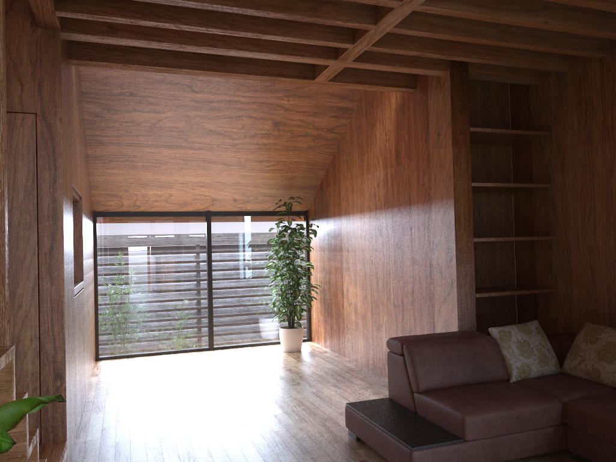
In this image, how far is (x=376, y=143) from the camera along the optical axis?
465 cm

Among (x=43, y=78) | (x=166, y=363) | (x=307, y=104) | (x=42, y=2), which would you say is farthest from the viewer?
(x=166, y=363)

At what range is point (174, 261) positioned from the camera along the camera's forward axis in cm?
587

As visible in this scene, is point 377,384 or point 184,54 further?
point 377,384

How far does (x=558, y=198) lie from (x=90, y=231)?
409 cm

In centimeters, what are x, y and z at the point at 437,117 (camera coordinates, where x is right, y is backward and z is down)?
(85, -375, -82)

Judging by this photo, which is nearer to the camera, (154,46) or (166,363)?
(154,46)

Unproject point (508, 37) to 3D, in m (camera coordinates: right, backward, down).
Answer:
(1.12, -3.12, -1.15)

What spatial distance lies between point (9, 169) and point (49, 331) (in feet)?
2.74

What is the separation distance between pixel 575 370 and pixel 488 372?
1.74ft

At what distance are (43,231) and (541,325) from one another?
340 cm

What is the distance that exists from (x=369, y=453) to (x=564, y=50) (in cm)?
265

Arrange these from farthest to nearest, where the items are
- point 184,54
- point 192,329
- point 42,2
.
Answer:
1. point 192,329
2. point 184,54
3. point 42,2

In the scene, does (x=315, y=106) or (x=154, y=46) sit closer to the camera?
(x=154, y=46)

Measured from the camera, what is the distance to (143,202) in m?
5.62

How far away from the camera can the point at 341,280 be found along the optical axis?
17.8 feet

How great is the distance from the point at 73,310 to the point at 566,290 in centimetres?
327

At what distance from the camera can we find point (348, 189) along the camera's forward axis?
17.2 ft

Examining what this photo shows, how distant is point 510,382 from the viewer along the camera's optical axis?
314cm

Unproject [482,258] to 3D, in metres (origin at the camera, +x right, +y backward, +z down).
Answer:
(1.29, -4.15, 0.19)

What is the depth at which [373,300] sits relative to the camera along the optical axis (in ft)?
15.6

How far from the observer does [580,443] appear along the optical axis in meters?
2.68

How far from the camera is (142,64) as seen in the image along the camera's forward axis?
3345 mm
